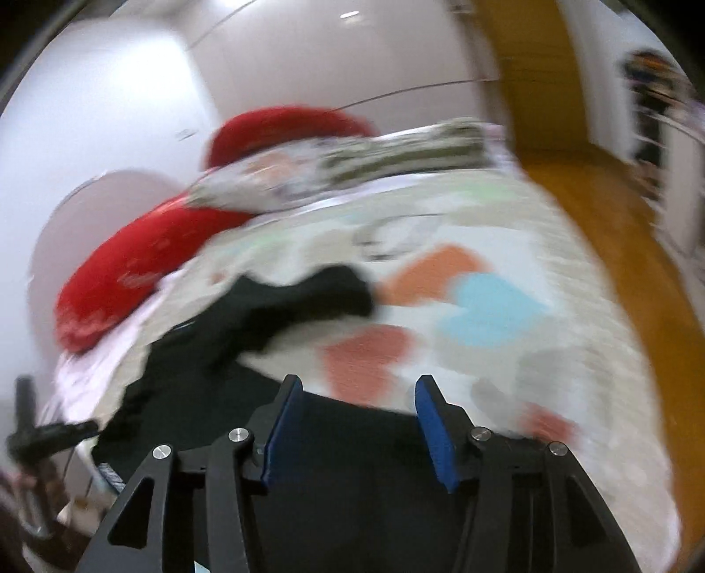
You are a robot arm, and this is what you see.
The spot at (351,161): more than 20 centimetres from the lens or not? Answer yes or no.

Yes

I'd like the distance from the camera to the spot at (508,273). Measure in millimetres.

248 millimetres

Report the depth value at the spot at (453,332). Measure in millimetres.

234 millimetres

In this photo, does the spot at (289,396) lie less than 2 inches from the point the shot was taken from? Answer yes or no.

No

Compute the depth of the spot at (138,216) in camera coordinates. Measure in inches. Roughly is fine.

49 inches

